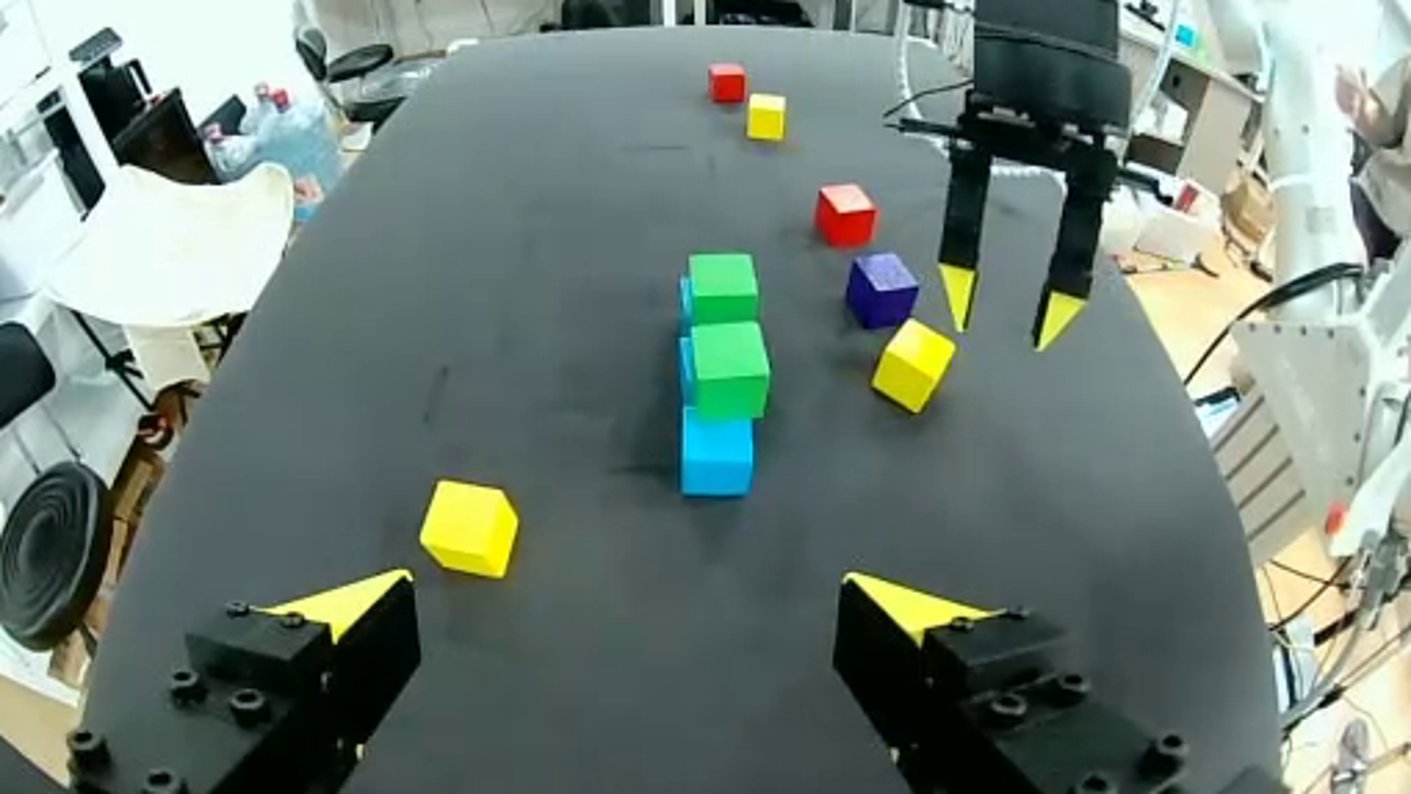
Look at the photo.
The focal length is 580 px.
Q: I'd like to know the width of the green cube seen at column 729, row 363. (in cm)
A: 3.1 cm
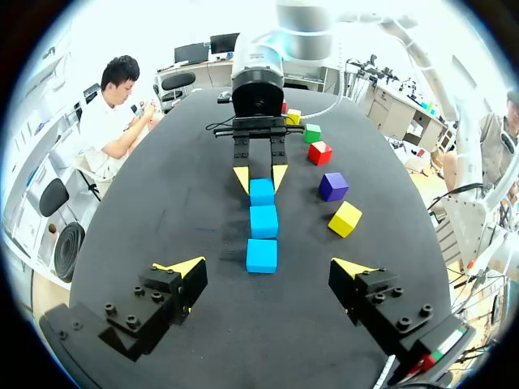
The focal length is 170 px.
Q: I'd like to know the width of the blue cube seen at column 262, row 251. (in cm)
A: 3.0 cm
